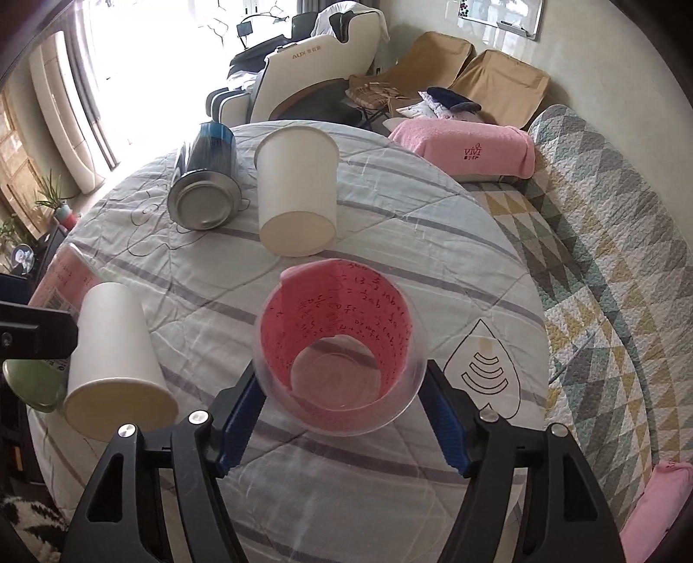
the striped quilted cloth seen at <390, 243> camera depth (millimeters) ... 207
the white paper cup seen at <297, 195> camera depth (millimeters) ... 161
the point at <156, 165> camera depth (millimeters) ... 276
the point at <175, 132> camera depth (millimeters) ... 1819
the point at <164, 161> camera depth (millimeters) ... 278
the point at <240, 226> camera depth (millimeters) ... 214
